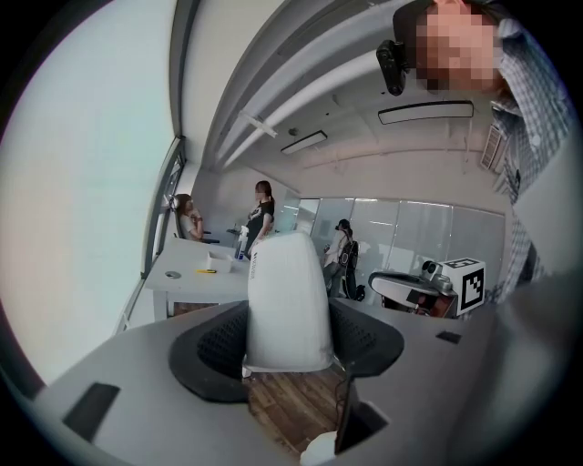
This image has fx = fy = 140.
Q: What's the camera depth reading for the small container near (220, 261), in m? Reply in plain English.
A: I'd say 0.65 m.
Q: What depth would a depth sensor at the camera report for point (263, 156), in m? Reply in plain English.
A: Somewhere near 3.84 m.
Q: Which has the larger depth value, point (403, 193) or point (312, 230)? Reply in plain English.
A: I think point (312, 230).
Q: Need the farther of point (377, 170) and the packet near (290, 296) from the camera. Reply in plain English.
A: Point (377, 170), I'd say.
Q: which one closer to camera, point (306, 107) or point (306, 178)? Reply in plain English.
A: The closer one is point (306, 107).
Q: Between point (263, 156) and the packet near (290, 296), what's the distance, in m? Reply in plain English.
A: I'd say 4.52 m.
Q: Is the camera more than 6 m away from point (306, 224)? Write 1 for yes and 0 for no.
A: 0
